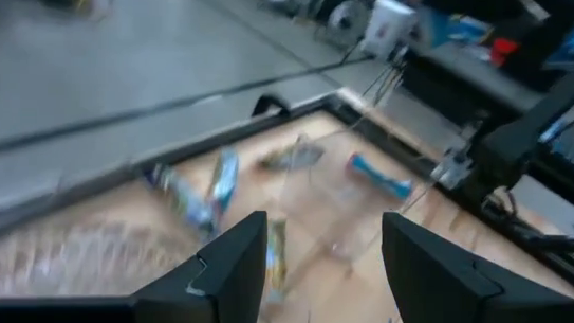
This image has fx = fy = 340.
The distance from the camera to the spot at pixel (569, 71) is 56.9 centimetres.
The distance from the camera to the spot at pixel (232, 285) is 6.6 centimetres.
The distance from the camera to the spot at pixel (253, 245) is 8.2 centimetres.
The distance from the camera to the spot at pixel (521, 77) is 106.1 centimetres.
